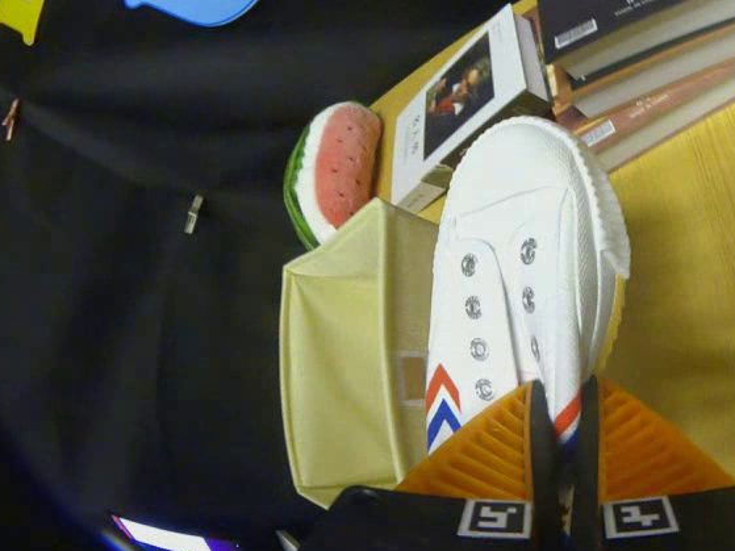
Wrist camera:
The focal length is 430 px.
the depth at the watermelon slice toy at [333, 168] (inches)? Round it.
I'd say 26 in.
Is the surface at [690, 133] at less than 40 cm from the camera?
yes
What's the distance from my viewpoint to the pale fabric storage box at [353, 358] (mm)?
Roughly 461 mm.
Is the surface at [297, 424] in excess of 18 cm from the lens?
yes
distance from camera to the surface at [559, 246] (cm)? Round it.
Somewhere near 13 cm.
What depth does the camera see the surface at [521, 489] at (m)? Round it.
0.08 m.
